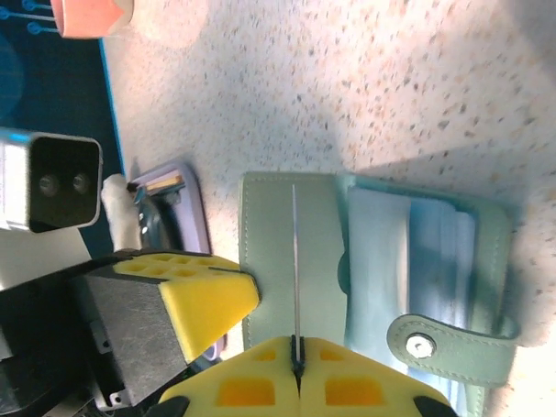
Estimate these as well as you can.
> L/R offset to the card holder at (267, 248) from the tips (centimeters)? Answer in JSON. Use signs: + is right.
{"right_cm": -1.4}
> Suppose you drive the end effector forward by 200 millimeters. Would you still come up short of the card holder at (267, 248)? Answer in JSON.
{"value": false}
